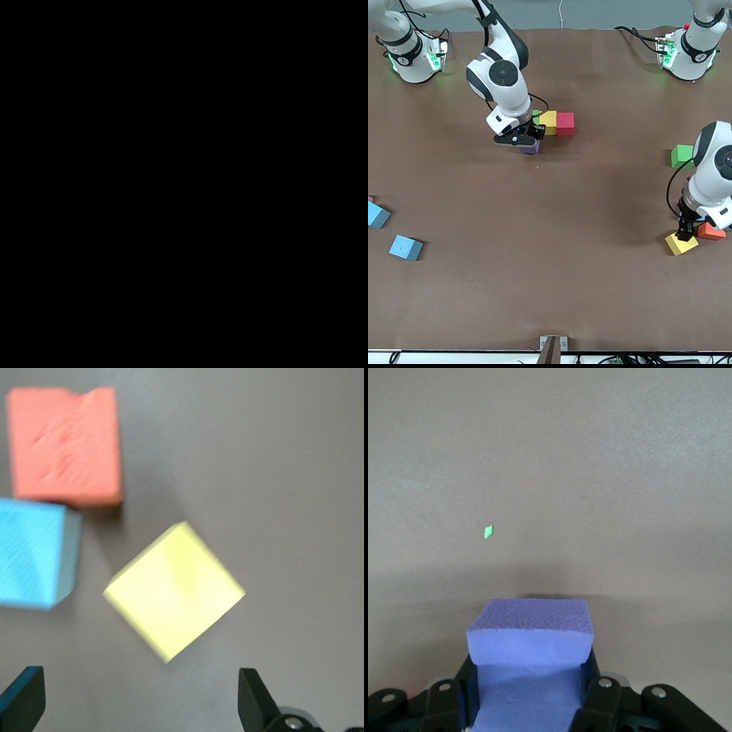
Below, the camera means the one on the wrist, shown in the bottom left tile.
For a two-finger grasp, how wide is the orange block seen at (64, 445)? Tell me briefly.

For the orange block seen at (64, 445), the width is 6 centimeters.

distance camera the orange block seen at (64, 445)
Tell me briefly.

The z-distance from the camera to the orange block seen at (64, 445) is 19 centimeters.

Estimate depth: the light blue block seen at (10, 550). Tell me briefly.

The depth of the light blue block seen at (10, 550) is 19 centimeters.

